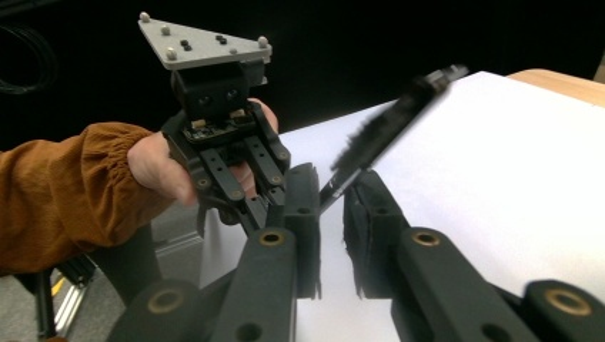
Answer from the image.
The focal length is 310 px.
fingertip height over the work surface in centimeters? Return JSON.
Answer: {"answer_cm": 16.0}
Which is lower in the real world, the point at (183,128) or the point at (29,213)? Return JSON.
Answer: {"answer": "point at (29,213)"}
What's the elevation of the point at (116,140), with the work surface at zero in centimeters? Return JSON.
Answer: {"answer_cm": 14.0}
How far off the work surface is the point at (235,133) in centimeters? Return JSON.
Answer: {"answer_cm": 14.4}
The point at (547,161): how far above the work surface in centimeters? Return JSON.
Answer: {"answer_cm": 0.0}
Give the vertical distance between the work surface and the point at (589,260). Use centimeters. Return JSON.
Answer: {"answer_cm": 0.0}
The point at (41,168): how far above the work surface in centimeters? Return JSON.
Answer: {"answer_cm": 13.5}
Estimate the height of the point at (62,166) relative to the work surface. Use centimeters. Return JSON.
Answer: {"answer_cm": 13.3}
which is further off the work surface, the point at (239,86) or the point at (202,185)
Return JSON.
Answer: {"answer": "point at (239,86)"}
